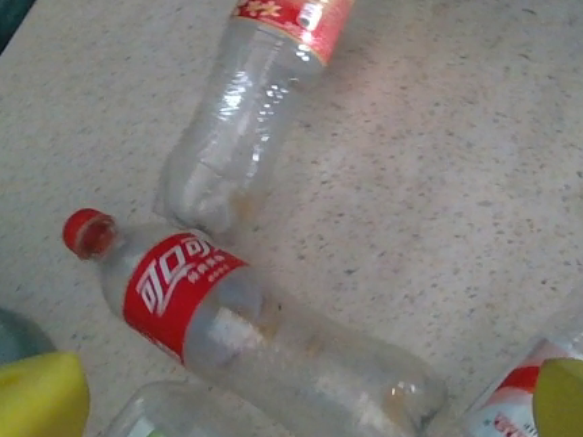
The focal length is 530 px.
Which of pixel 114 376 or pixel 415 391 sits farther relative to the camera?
pixel 114 376

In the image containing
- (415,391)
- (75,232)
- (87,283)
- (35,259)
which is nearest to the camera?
(415,391)

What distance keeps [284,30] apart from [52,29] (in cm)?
31.5

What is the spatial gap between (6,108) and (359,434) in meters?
0.416

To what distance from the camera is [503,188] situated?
0.922ft

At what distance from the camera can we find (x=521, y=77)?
297 millimetres

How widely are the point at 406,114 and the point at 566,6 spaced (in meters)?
0.113

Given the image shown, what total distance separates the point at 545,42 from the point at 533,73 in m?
0.022

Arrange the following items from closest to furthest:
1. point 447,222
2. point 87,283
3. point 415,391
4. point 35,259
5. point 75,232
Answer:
point 415,391 → point 447,222 → point 75,232 → point 87,283 → point 35,259

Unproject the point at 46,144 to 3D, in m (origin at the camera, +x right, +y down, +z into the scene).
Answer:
(-0.201, -0.061, 0.432)

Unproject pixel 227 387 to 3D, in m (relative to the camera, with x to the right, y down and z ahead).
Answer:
(-0.032, 0.085, 0.271)

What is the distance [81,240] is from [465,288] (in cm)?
22.4

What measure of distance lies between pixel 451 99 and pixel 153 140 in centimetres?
21.3

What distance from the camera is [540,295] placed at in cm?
25.7

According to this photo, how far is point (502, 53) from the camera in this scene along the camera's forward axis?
0.307 metres

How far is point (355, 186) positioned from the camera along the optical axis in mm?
315

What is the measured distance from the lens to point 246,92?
0.292 meters

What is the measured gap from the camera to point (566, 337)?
7.75 inches

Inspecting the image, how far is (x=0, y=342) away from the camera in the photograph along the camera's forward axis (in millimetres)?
308

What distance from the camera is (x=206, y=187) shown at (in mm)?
295

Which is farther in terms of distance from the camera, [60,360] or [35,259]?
[35,259]

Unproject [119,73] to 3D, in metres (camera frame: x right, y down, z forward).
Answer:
(-0.141, -0.119, 0.427)

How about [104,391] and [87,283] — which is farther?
[87,283]
